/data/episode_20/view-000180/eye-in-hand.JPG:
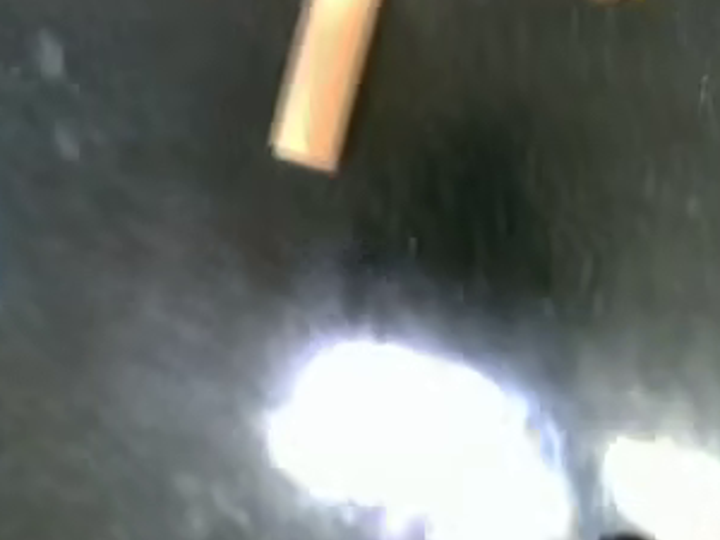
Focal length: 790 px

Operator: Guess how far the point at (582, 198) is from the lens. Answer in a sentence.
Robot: Measured from the camera, the point at (582, 198) is 190 millimetres away.
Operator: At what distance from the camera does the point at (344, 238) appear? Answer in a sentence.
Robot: The point at (344, 238) sits 197 millimetres from the camera.
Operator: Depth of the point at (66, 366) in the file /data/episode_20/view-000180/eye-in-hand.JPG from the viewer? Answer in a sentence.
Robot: The camera's distance to the point at (66, 366) in the file /data/episode_20/view-000180/eye-in-hand.JPG comes out to 211 millimetres.
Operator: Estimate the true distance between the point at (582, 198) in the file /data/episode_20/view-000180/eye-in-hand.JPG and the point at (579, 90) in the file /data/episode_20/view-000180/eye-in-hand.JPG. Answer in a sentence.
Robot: The point at (582, 198) in the file /data/episode_20/view-000180/eye-in-hand.JPG and the point at (579, 90) in the file /data/episode_20/view-000180/eye-in-hand.JPG are 24 millimetres apart.
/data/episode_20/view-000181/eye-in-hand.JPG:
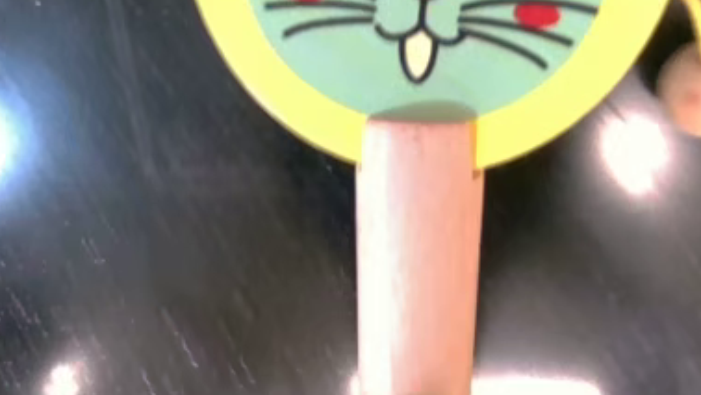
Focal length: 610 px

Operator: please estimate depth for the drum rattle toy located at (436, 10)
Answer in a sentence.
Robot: From where the picture was taken, the drum rattle toy located at (436, 10) is about 66 millimetres away.
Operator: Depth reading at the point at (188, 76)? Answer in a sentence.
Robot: The point at (188, 76) lies at roughly 84 millimetres from the camera.
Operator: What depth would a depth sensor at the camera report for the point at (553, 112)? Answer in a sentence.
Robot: Measured from the camera, the point at (553, 112) is 68 millimetres away.
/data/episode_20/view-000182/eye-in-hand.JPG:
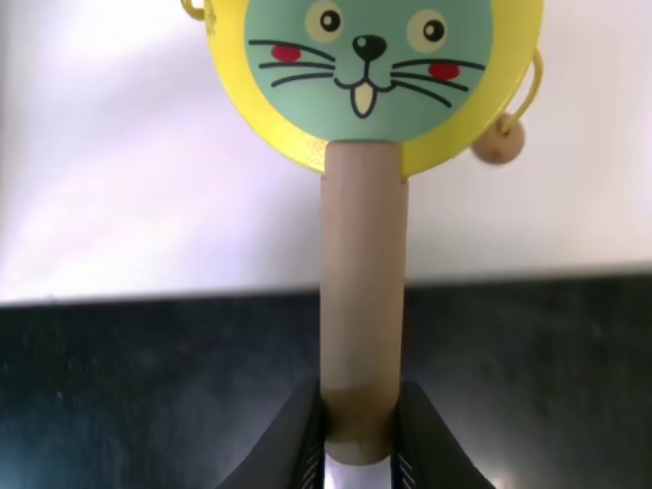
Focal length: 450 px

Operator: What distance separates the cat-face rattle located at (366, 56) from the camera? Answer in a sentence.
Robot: From where the picture was taken, the cat-face rattle located at (366, 56) is about 70 millimetres away.
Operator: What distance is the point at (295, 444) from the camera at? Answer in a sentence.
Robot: From the viewpoint of this photo, the point at (295, 444) is 69 millimetres away.
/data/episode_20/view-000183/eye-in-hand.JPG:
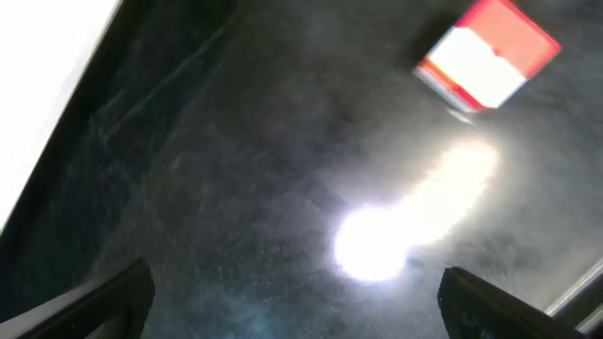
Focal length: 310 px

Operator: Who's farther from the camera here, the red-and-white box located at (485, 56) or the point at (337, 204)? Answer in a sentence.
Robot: Depth comparison of the red-and-white box located at (485, 56) and the point at (337, 204): the farther is the point at (337, 204).
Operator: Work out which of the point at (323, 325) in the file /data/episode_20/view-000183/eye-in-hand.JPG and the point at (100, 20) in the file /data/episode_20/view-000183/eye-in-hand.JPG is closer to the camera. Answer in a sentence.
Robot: Of the point at (323, 325) in the file /data/episode_20/view-000183/eye-in-hand.JPG and the point at (100, 20) in the file /data/episode_20/view-000183/eye-in-hand.JPG, nearest the camera position is the point at (100, 20) in the file /data/episode_20/view-000183/eye-in-hand.JPG.
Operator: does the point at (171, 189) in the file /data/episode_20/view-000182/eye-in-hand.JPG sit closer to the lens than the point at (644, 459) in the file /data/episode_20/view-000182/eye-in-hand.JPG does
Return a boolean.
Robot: True
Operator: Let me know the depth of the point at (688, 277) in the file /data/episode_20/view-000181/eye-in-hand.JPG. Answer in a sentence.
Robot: The image puts the point at (688, 277) in the file /data/episode_20/view-000181/eye-in-hand.JPG at a depth of 86 millimetres.
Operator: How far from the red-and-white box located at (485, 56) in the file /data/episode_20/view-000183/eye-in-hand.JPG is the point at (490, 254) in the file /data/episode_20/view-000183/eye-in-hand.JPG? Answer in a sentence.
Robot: A string stretched from the point at (490, 254) in the file /data/episode_20/view-000183/eye-in-hand.JPG to the red-and-white box located at (485, 56) in the file /data/episode_20/view-000183/eye-in-hand.JPG would measure 156 millimetres.
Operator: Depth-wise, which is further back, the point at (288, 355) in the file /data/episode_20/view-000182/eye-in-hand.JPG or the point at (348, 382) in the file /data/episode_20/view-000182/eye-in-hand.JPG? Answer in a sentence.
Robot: Comparing the point at (348, 382) in the file /data/episode_20/view-000182/eye-in-hand.JPG and the point at (288, 355) in the file /data/episode_20/view-000182/eye-in-hand.JPG, the more distant object is the point at (288, 355) in the file /data/episode_20/view-000182/eye-in-hand.JPG.
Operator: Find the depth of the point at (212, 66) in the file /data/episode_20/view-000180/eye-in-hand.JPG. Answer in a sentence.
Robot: The estimated depth of the point at (212, 66) in the file /data/episode_20/view-000180/eye-in-hand.JPG from the camera is 195 millimetres.
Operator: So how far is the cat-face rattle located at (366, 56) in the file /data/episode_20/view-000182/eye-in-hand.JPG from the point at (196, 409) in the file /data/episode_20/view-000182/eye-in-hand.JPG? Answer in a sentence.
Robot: A string stretched from the cat-face rattle located at (366, 56) in the file /data/episode_20/view-000182/eye-in-hand.JPG to the point at (196, 409) in the file /data/episode_20/view-000182/eye-in-hand.JPG would measure 206 millimetres.
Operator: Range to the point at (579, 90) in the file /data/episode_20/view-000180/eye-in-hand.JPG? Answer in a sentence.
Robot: The depth of the point at (579, 90) in the file /data/episode_20/view-000180/eye-in-hand.JPG is 187 millimetres.
